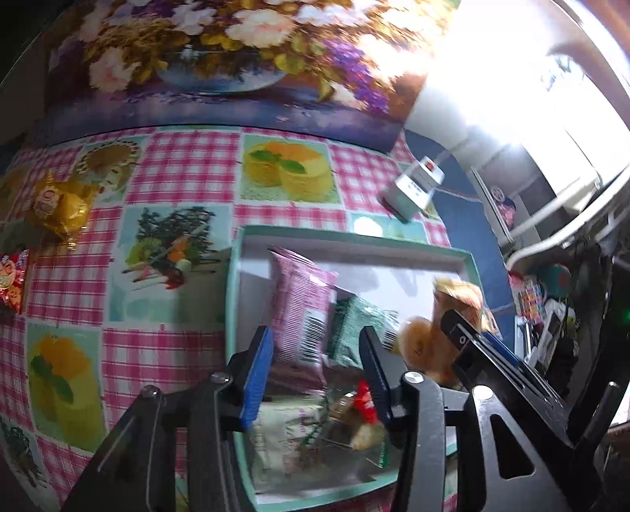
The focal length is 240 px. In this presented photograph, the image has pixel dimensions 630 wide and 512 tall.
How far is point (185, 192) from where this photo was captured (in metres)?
0.22

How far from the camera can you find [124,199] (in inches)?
7.51

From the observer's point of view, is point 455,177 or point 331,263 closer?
point 331,263

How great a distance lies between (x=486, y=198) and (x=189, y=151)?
0.61 meters

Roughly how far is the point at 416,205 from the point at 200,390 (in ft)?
0.97

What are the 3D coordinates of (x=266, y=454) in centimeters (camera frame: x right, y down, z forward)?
(-3.4, 13.2, 13.4)

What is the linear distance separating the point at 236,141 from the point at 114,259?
0.20 meters

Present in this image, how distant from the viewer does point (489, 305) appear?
30.3 centimetres

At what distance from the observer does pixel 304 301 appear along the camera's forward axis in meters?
0.17

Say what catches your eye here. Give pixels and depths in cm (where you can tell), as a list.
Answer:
- yellow wrapped snack [59,204]
- teal-rimmed box [354,236]: 22.7 cm
- pink packet [299,299]: 17.1 cm
- pale green packet [354,331]
- red packet [12,279]

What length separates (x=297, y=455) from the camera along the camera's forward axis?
141 millimetres

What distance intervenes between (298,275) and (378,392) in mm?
117

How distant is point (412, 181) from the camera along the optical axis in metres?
0.29

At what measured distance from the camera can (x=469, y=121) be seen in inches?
15.74

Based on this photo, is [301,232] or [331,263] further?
[331,263]

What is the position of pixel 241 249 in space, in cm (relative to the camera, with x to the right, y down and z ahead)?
(-6.3, -1.8, 20.5)

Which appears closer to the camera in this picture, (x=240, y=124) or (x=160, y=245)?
(x=160, y=245)

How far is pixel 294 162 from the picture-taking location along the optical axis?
0.28 m
